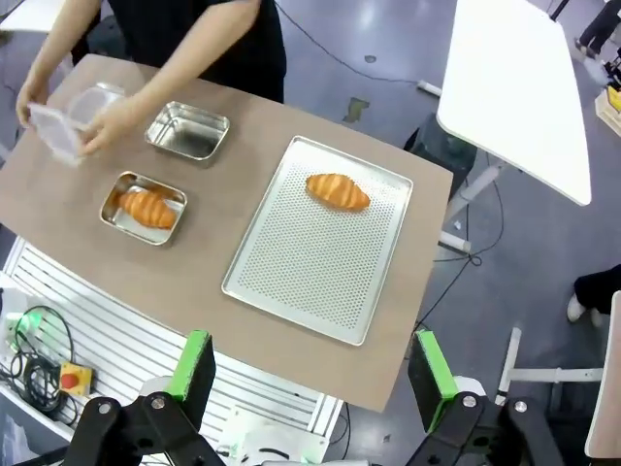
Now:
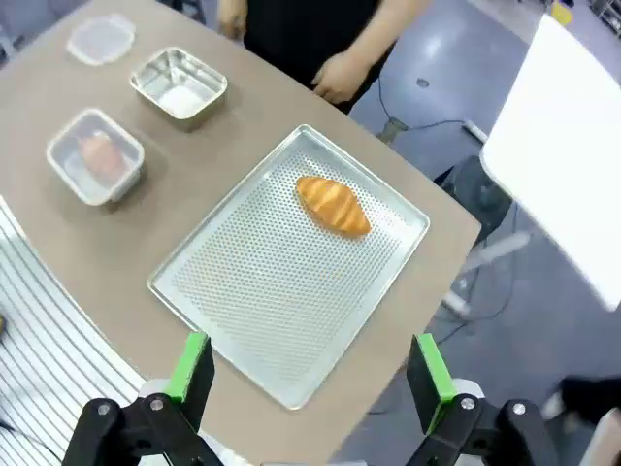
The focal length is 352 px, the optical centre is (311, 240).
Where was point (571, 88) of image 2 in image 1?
[502, 32]
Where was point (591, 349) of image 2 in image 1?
[591, 251]
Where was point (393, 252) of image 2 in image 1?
[392, 214]
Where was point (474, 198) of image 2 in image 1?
[444, 149]
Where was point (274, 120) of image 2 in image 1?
[272, 139]
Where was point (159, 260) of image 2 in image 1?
[223, 270]
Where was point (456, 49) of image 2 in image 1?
[391, 16]
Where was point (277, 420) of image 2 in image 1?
[348, 360]
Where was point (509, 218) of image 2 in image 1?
[481, 155]
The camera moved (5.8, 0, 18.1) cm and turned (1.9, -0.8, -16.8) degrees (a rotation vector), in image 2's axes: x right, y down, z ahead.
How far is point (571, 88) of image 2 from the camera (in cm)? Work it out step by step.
In image 1: (502, 32)
Lens distortion: too large to triangulate
Depth by eye: about 91.6 cm
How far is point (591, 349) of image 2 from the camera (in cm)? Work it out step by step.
In image 1: (591, 251)
Lens distortion: too large to triangulate
Depth by eye: about 162.3 cm
